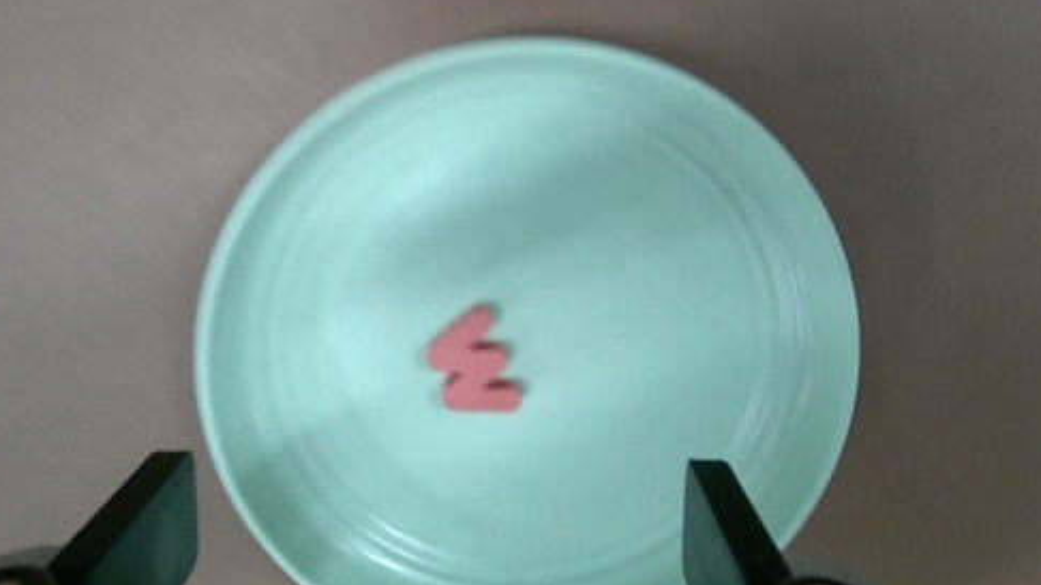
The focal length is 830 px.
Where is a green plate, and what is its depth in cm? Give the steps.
Position in the image: (570, 187)
Edge pixels: (274, 556), (775, 142)
Size in the image = √((775 - 274)² + (556 - 142)²) = 650 px
Actual size ≈ 19.8 cm
Depth = focal length · actual size / size in the image = 830 · 19.8 / 650 = 25.3 cm
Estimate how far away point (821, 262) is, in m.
0.25
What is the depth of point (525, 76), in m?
0.24
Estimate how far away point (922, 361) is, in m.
0.28
